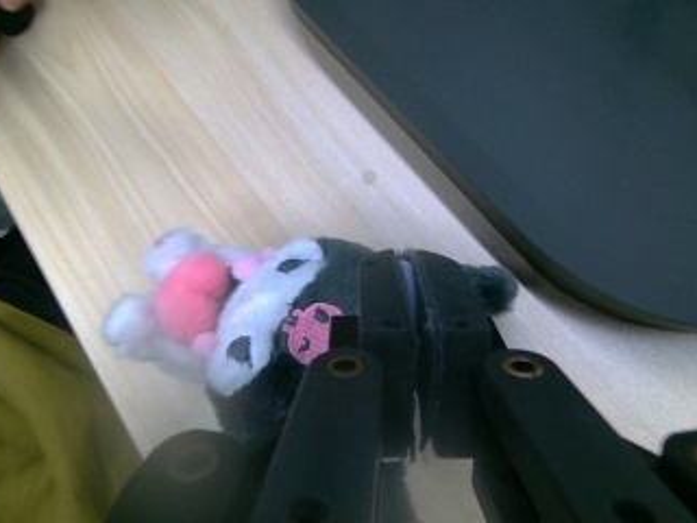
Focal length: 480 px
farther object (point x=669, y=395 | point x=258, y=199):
point x=258, y=199
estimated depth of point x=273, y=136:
21.6 centimeters
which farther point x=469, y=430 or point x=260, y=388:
point x=260, y=388
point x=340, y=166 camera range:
20.5 centimeters
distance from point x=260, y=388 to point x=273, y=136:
13.4 centimeters
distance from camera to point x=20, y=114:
26.1 centimeters
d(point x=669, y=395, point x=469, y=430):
12.1 centimeters
